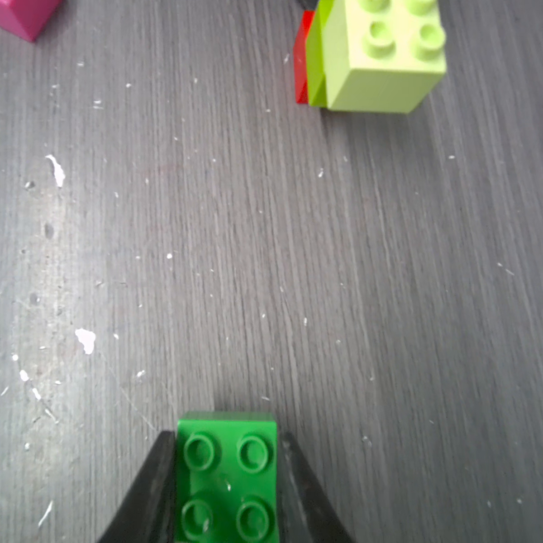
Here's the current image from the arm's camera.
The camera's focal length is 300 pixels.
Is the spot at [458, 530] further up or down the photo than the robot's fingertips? Down
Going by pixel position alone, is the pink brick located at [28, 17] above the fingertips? Yes
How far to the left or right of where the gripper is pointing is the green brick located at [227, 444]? 0.4 centimetres to the left
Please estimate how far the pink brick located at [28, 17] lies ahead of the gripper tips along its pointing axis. ~12.0 centimetres
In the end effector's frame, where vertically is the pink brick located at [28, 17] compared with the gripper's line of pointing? 12.6 centimetres up
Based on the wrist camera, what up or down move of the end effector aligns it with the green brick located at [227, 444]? 0.5 centimetres up
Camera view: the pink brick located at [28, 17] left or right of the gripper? Left
